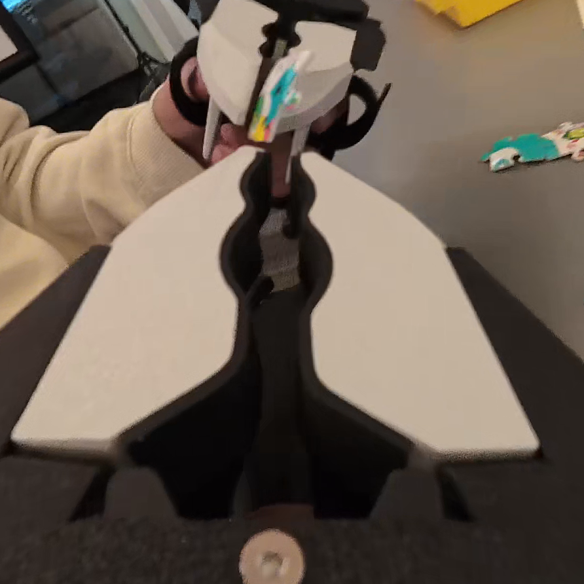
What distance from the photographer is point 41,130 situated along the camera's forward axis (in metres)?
0.43

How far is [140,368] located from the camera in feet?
0.24

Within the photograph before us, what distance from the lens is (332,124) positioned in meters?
0.23

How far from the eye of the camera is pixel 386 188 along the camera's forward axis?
34.3 centimetres

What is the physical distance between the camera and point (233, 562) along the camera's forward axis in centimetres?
5.5

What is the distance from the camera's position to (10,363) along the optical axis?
74mm

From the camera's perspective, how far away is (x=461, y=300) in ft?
0.28

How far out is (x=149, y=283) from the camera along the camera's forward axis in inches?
3.40

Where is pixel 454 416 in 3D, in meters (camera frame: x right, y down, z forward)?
(0.020, 0.014, 0.071)

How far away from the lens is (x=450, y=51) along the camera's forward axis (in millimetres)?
449
